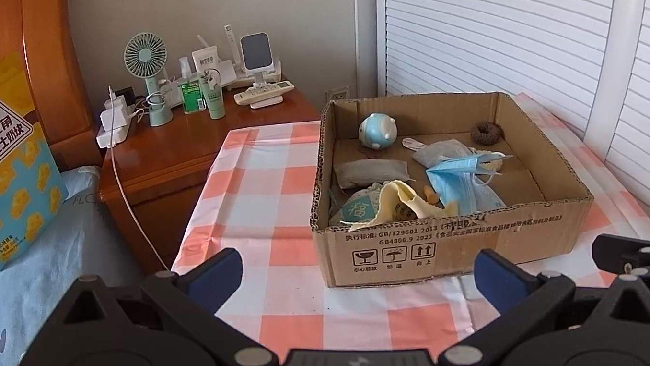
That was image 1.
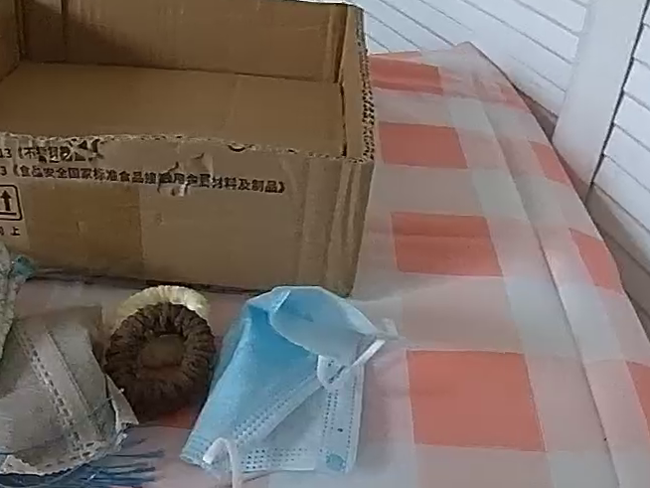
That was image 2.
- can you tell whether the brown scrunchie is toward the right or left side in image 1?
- right
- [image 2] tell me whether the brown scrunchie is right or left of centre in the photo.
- left
